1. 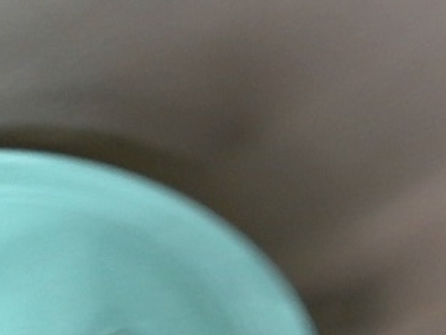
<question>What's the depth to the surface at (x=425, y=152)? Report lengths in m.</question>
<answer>0.200</answer>
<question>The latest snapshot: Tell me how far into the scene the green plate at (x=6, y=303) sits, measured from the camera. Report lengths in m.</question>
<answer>0.192</answer>
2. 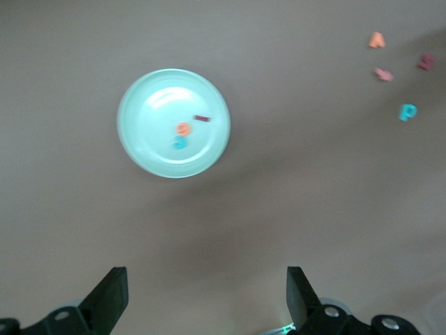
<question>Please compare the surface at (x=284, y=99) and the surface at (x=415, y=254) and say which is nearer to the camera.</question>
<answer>surface at (x=284, y=99)</answer>
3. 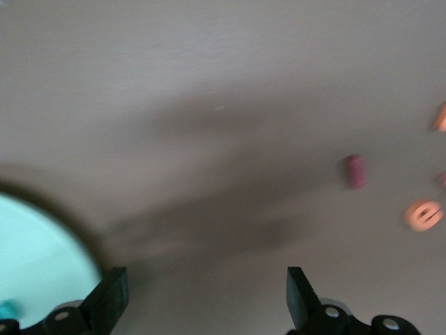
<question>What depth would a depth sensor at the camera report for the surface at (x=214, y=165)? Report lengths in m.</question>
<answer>0.214</answer>
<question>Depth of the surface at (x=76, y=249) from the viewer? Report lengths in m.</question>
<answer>0.199</answer>
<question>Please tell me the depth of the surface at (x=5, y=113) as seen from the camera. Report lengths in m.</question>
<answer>0.191</answer>
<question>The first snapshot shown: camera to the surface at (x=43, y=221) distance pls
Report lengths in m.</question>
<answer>0.182</answer>
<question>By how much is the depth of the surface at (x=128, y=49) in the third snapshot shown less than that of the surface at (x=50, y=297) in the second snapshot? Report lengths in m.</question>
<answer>0.409</answer>
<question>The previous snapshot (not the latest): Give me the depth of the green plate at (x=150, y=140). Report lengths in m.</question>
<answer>0.512</answer>
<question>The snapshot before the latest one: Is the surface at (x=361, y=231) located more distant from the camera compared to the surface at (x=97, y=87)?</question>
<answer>Yes.</answer>
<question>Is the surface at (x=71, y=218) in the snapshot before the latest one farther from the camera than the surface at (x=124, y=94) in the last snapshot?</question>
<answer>Yes.</answer>
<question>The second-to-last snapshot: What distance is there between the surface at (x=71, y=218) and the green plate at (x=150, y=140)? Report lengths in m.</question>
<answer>0.234</answer>
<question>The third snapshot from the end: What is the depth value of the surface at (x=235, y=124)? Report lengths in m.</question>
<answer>0.190</answer>
